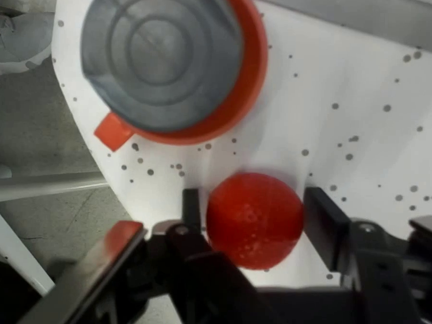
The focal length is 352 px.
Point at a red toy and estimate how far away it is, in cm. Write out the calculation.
Position in the image: (253, 232)
Endpoints: (213, 189), (293, 248)
Span in the image = sqrt((293 - 213)**2 + (248 - 189)**2) = 99 px
Real span ~ 4.2 cm
Depth = focal length * real span / span in the image = 352 * 4.2 / 99 = 14.9 cm
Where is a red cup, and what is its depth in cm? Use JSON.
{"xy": [256, 69], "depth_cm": 11.4}
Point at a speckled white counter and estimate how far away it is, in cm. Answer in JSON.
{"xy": [369, 156], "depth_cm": 15.9}
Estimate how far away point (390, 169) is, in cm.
16.0
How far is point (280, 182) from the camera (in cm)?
15.6
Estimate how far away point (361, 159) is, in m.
0.160
